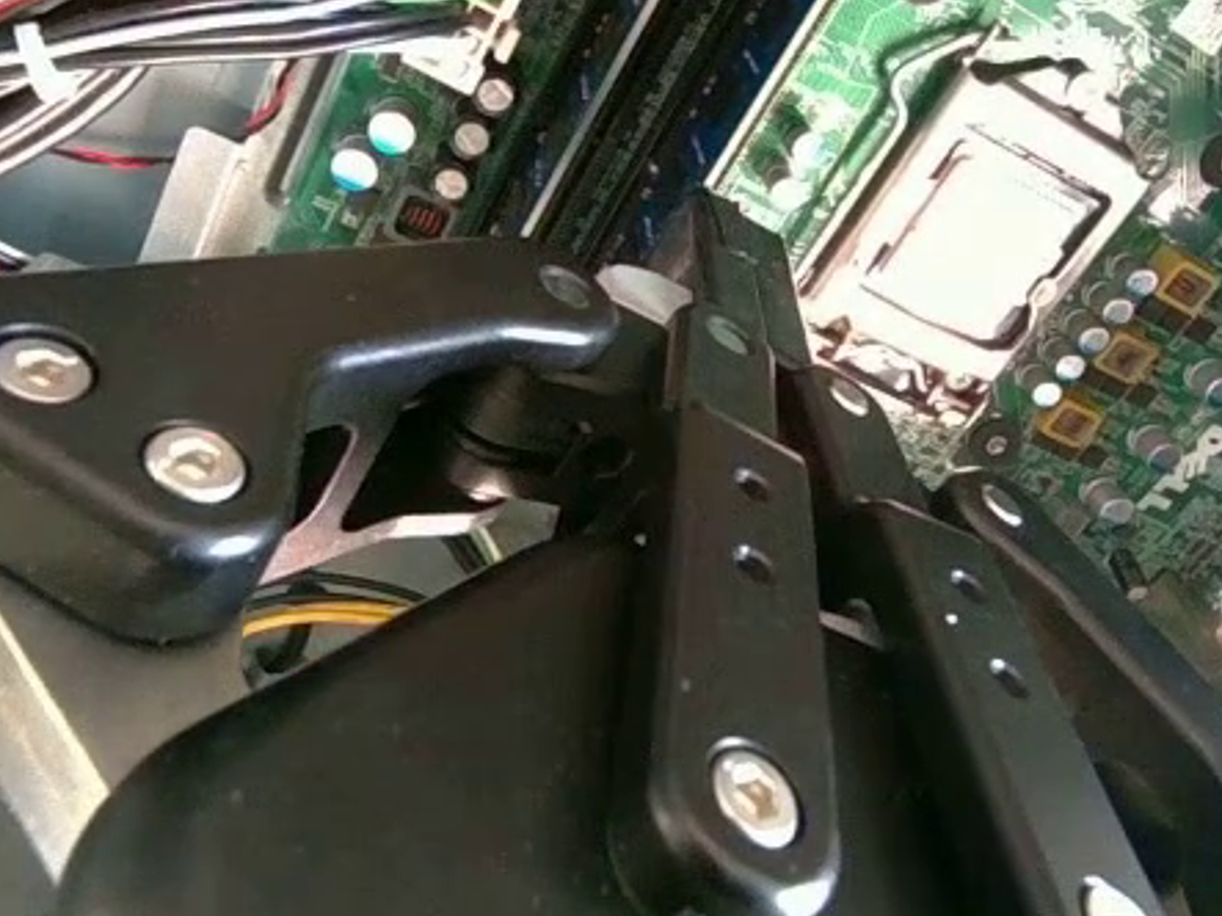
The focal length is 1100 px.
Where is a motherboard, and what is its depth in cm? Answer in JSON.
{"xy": [1110, 84], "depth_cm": 19.8}
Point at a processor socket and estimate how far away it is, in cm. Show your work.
Location: (1005, 194)
Opposite edges: (880, 347), (1069, 113)
Size in pixels = √((1069 − 880)² + (347 − 113)²) = 301 px
Actual size ≈ 5.6 cm
Depth = focal length × actual size ÷ size in pixels = 1100 × 5.6 ÷ 301 = 20.5 cm
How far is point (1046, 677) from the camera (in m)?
0.09
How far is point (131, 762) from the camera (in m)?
0.07
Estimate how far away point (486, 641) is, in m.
0.08
